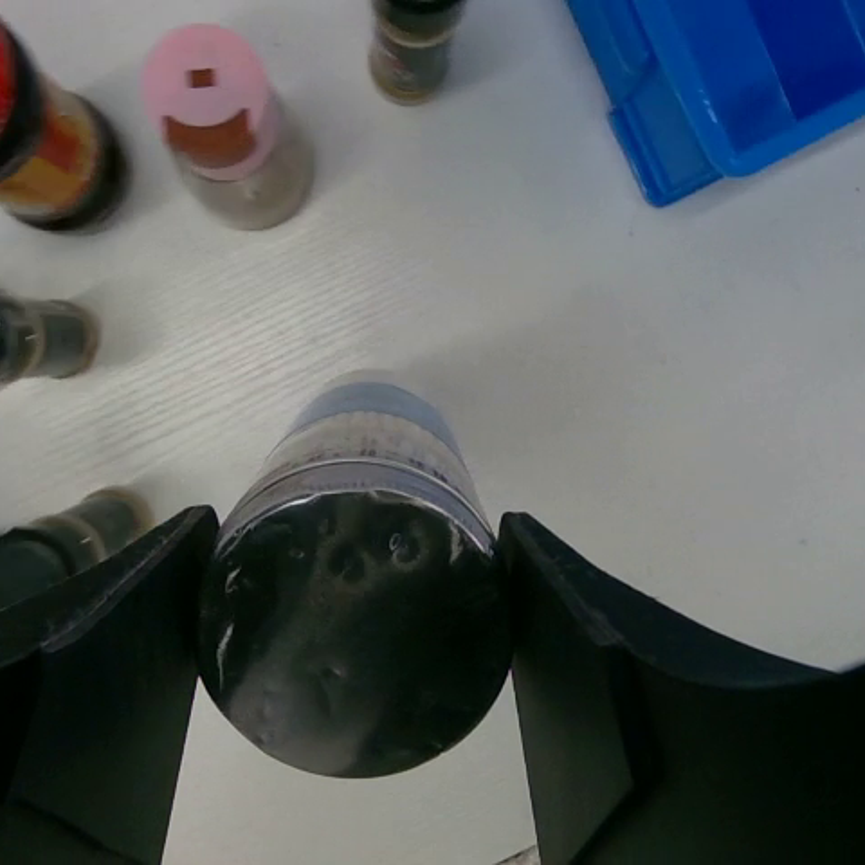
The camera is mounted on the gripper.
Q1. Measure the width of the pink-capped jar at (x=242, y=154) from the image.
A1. 43 mm

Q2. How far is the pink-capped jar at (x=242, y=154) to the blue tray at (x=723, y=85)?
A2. 254 mm

